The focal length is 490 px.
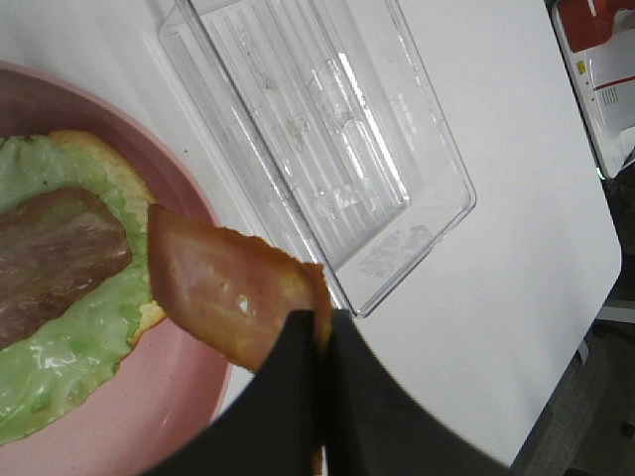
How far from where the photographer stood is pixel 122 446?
0.747ft

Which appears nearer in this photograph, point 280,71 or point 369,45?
point 280,71

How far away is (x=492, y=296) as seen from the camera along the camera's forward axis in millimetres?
428

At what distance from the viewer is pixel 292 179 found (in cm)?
30.1

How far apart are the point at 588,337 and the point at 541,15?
2030 mm

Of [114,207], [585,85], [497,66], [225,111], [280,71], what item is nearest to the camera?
[114,207]

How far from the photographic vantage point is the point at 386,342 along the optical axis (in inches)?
13.63

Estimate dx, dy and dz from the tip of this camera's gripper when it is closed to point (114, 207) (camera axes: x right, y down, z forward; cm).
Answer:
(-8.4, -3.5, 8.6)

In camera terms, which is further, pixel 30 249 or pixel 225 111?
pixel 225 111

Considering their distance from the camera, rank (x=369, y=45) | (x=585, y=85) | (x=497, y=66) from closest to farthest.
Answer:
(x=369, y=45) → (x=497, y=66) → (x=585, y=85)

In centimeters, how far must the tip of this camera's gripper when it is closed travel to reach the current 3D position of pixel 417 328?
26.3

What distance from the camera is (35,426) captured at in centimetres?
18.8

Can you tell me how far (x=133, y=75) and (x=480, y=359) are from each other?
34.1 centimetres

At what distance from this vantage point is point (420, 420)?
0.072 metres

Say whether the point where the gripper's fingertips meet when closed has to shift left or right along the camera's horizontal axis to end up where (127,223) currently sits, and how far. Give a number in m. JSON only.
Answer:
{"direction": "left", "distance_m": 0.079}

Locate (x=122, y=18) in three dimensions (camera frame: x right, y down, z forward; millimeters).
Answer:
(-97, -99, 247)

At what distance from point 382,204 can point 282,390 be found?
0.274 metres

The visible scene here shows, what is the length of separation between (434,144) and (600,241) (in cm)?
33.5

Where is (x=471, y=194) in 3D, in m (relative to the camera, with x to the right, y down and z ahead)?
(0.105, -0.014, 0.331)

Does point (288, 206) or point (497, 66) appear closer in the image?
point (288, 206)

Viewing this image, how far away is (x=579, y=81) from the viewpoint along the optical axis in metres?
1.575

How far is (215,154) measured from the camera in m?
0.273

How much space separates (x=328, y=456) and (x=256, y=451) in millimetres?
42

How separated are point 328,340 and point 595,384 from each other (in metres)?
2.498

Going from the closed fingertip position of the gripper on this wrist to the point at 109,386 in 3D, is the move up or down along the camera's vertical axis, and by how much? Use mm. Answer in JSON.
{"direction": "down", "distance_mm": 46}

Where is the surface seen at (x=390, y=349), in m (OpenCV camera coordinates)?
(0.053, 0.095, 0.349)

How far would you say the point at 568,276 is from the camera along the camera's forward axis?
1.673ft
